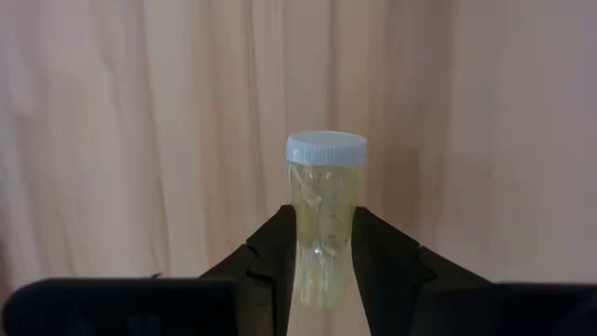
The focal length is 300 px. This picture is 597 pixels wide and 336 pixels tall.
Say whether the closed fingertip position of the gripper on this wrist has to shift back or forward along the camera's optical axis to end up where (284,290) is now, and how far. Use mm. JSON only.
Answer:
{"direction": "back", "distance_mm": 34}

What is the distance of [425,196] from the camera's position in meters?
0.130

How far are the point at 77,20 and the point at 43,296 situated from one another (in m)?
0.161

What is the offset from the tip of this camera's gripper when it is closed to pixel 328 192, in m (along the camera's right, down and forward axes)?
(0.000, -0.011, 0.004)

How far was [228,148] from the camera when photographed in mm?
141

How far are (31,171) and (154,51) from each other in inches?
3.88

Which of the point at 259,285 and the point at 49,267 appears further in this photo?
the point at 49,267

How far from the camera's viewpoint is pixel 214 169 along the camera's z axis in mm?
144

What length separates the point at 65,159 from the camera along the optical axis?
0.158 metres

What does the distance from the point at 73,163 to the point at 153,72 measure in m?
0.068

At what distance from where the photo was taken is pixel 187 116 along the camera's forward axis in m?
0.142

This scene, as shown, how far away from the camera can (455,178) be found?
0.127 metres

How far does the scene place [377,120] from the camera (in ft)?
0.421

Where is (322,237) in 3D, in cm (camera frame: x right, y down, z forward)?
(0.8, 2.6, 11.7)

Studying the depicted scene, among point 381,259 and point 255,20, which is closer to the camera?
point 381,259

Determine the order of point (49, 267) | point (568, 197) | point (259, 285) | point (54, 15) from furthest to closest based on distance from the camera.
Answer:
point (49, 267), point (54, 15), point (568, 197), point (259, 285)

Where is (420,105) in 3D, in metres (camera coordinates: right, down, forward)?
(0.049, -0.027, 0.125)

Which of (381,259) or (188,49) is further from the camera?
(188,49)

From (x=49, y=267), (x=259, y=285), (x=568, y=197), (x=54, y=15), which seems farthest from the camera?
(x=49, y=267)

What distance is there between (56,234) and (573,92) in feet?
0.835

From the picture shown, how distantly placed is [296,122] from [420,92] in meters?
0.053

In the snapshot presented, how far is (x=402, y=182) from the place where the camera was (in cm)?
13.0

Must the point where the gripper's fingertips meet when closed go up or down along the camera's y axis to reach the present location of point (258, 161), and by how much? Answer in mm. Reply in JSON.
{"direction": "up", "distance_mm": 24}

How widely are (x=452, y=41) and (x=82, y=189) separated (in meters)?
0.191

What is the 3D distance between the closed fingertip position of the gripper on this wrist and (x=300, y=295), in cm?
3.7

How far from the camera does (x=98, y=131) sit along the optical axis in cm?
15.2

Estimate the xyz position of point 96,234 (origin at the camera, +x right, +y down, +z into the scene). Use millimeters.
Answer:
(-110, 34, 162)
